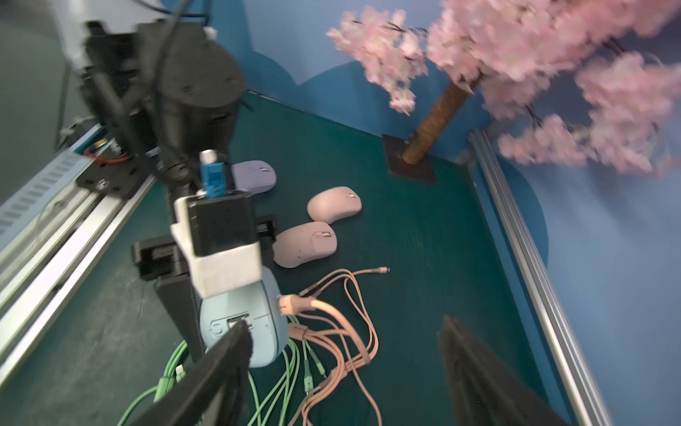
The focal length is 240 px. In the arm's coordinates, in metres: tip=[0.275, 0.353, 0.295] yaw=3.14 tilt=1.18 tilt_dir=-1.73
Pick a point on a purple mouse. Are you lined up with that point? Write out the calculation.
Purple mouse: pixel (254, 175)
Spot straight below the gripper: (263, 386)
Gap right in the image ≈ -0.081 m
Gap up in the image ≈ 0.291 m
Image right, in the arm's axes = (cos(yaw), sin(yaw)) = (cos(3.14), sin(3.14)) = (-1.000, 0.002)
Image up, in the arm's axes = (-sin(yaw), cos(yaw)) = (-0.002, -1.000)
Move = gap right × image right + gap up × image up = -0.081 × (-1.000, 0.002) + 0.291 × (-0.002, -1.000) = (0.080, -0.291) m
New position = tip + move = (0.275, 0.353) + (0.080, -0.291) = (0.355, 0.062) m
Distance to move = √(0.080² + (-0.291)²) = 0.302 m
Lined up (within 0.02 m)? 0.302 ≥ 0.02, so no
